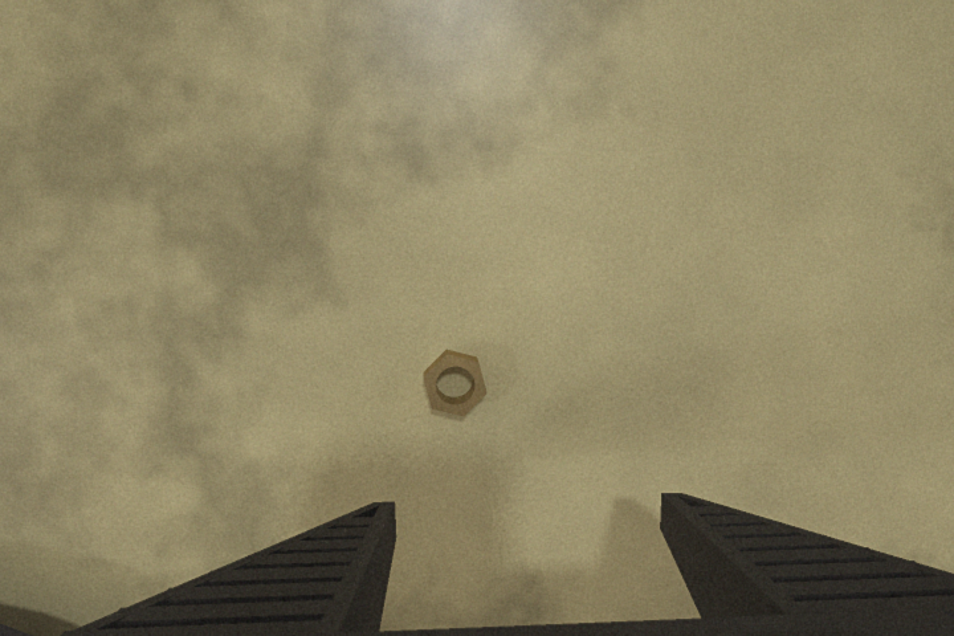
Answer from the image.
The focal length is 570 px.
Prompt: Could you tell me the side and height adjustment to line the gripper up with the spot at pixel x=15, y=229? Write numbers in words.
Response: Left eleven centimetres, then up six centimetres.

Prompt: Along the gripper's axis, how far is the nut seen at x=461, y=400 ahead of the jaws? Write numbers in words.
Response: Two centimetres.

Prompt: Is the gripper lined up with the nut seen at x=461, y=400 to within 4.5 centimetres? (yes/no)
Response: Yes.

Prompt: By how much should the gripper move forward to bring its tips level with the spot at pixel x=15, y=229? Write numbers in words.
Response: Two centimetres.

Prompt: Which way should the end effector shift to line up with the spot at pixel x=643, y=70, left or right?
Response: Right.

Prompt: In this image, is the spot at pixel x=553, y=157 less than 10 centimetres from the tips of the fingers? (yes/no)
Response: Yes.

